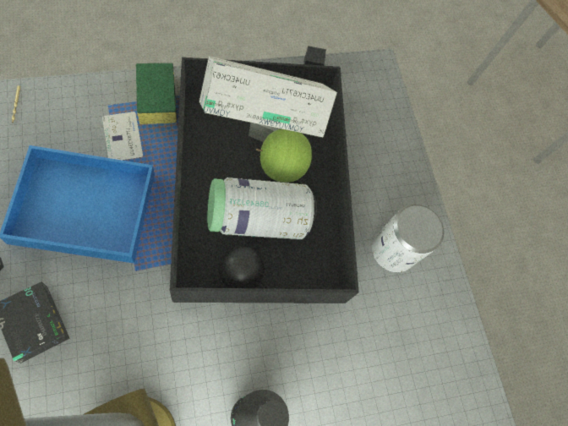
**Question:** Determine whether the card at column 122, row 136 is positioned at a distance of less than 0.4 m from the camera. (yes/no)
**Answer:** no

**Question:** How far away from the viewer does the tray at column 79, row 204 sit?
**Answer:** 0.789 m

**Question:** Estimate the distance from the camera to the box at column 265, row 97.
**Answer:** 0.745 m

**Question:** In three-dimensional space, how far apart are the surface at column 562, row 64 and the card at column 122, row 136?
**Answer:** 1.924 m

